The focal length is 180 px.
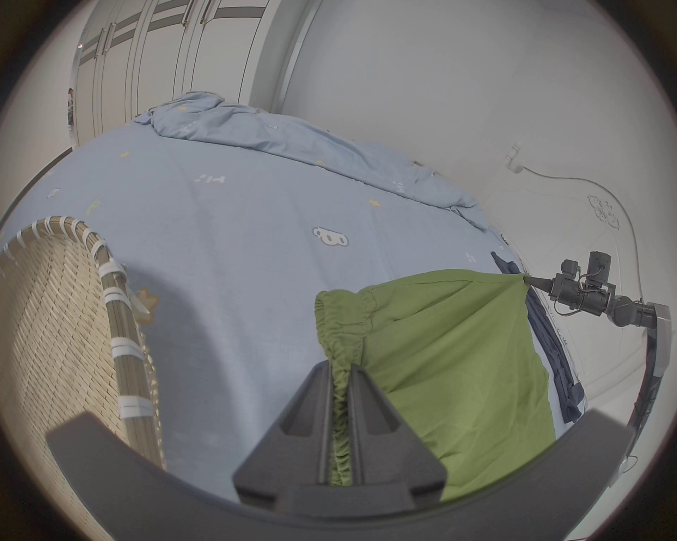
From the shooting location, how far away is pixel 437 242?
1.263 ft

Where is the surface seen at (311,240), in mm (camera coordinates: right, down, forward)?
(-35, -38, 232)

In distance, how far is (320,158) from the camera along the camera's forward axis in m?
0.428

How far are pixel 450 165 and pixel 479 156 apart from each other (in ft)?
0.993

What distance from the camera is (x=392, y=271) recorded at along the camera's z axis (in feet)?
0.833

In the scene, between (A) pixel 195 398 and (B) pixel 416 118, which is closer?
(A) pixel 195 398

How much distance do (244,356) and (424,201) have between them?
625mm

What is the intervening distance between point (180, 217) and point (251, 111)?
568mm

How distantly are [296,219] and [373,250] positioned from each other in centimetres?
12.1

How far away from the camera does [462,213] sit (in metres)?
0.686

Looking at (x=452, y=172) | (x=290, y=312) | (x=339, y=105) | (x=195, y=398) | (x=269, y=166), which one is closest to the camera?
(x=195, y=398)

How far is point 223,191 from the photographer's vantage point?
0.233 m

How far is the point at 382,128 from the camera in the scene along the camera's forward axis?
114.2cm

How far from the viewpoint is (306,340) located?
0.488 feet

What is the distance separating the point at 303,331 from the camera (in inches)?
6.02

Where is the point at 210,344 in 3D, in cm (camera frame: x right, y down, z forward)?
(-9.7, 5.7, 11.6)

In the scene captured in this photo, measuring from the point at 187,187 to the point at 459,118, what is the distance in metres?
1.820

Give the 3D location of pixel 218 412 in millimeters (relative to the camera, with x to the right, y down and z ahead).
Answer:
(-81, 96, 90)

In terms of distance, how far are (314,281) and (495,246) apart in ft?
2.962

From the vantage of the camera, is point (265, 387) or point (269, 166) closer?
point (265, 387)

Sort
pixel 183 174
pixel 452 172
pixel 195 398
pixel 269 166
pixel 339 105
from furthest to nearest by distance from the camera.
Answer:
1. pixel 452 172
2. pixel 339 105
3. pixel 269 166
4. pixel 183 174
5. pixel 195 398

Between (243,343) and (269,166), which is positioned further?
(269,166)

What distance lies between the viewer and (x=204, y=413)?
8.5 centimetres
